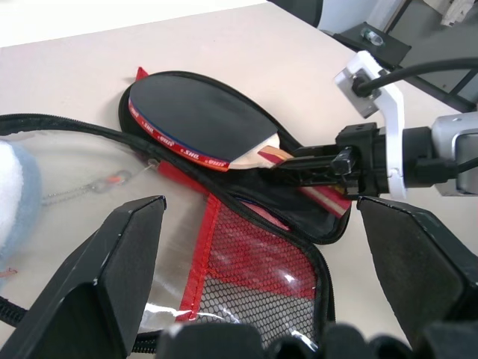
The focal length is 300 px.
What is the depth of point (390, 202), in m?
0.091
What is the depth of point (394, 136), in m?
0.204
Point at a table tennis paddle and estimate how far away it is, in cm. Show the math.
Pixel: (241, 140)
Edges: (139, 80), (272, 166)
Span in the image = sqrt((272 - 139)^2 + (166 - 80)^2) = 158 px
Physical span: about 15.4 cm
Distance from the camera = focal length * physical span / span in the image = 300 * 15.4 / 158 = 29.2 cm
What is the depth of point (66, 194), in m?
0.195
